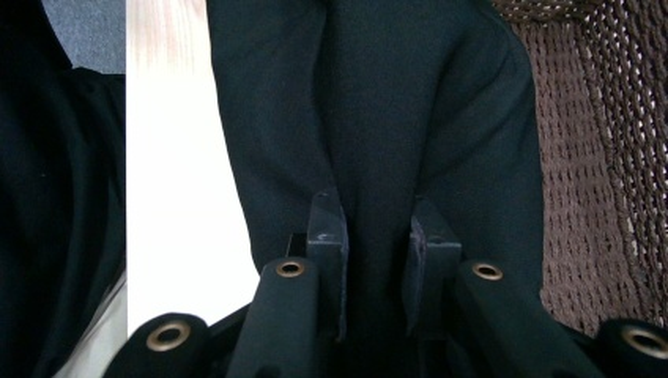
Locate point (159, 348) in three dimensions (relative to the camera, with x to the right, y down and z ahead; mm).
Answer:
(-27, 25, 53)

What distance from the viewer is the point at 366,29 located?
83mm

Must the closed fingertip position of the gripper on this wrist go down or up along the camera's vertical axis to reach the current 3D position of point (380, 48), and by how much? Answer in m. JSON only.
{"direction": "up", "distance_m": 0.041}

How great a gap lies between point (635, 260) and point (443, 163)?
38.4 cm

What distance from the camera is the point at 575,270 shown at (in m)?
0.35

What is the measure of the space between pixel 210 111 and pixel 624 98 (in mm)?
431

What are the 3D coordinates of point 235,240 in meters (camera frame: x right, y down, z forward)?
(-0.088, 0.046, 0.308)

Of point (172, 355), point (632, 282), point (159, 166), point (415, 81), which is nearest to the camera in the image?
point (172, 355)

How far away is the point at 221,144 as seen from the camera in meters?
0.32

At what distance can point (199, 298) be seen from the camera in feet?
0.96

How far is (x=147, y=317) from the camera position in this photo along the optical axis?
0.929ft

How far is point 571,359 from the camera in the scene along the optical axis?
1.85 inches

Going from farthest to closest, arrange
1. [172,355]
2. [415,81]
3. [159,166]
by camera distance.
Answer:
[159,166] → [415,81] → [172,355]

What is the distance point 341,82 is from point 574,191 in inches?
15.14

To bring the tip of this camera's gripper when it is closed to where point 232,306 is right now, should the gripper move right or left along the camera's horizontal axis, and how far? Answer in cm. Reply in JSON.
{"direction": "left", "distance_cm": 9.6}

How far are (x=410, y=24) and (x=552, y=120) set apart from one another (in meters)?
0.38

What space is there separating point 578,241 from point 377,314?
36.4cm

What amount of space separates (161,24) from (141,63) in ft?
0.16

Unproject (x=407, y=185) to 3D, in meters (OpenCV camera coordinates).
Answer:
(0.018, -0.001, 0.085)

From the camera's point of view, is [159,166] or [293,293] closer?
[293,293]

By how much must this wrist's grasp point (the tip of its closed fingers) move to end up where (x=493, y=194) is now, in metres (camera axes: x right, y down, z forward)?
(0.044, -0.005, 0.000)

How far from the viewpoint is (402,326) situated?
8.8cm

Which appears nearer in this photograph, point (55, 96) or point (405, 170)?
point (405, 170)

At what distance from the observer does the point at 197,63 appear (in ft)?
1.11

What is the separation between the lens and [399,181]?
0.08 m

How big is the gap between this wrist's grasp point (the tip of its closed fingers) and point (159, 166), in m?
0.26

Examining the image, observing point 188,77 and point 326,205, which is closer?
point 326,205
